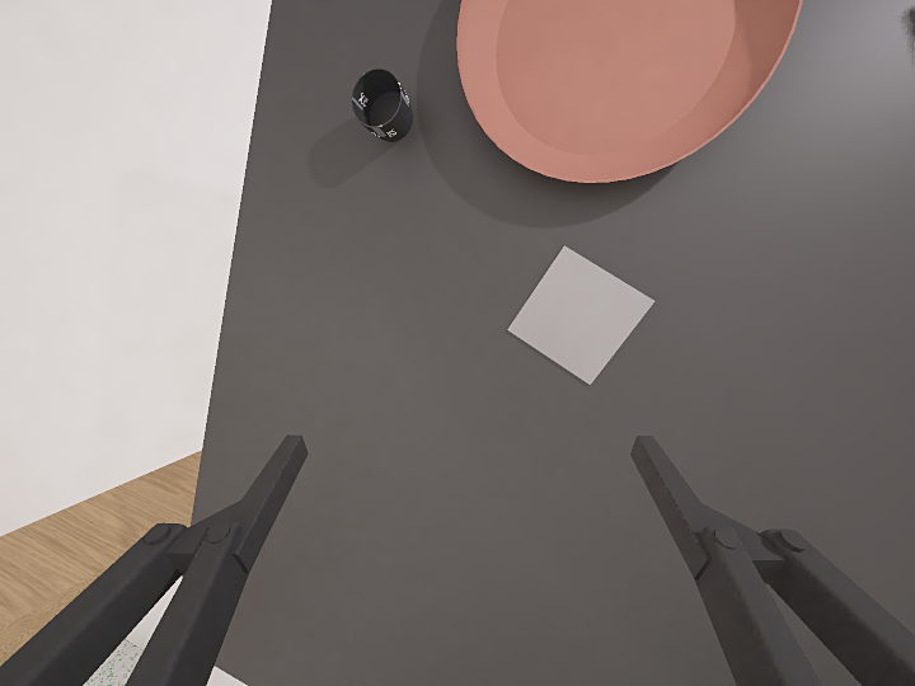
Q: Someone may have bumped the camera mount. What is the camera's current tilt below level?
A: approximately 75 deg
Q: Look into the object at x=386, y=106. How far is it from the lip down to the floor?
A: approximately 0.028 metres
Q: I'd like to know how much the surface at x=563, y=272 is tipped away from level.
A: approximately 0 deg
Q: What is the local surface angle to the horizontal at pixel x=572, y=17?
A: approximately 0 deg
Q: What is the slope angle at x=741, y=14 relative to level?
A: approximately 24 deg
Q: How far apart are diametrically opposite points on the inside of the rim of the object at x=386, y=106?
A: approximately 0.046 metres
